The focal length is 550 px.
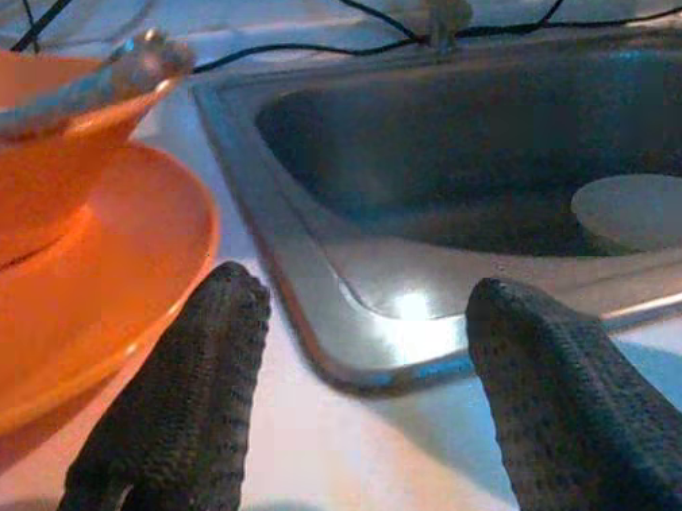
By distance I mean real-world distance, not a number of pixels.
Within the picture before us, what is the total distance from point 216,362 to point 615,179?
59.6 centimetres

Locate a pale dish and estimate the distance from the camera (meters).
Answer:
(663, 209), 0.541 meters

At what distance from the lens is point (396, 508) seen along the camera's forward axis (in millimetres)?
127

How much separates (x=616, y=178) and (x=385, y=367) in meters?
0.512

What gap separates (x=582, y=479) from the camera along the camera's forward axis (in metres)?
0.063

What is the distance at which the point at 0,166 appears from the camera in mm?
160

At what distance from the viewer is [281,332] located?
0.180m

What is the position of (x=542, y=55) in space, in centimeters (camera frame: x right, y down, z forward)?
(18.5, -18.3, 50.8)

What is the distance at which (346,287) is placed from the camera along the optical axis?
19.7 centimetres

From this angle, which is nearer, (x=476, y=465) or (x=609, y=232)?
(x=476, y=465)

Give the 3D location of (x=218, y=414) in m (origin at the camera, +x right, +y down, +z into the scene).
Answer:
(-0.015, 0.019, 0.065)

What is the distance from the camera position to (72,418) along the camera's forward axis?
14.8 centimetres

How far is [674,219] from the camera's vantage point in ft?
1.733

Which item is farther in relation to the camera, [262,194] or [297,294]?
[262,194]

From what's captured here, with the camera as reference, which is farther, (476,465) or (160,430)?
(476,465)

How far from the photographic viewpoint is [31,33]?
17.63 inches

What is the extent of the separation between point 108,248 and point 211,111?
196 mm
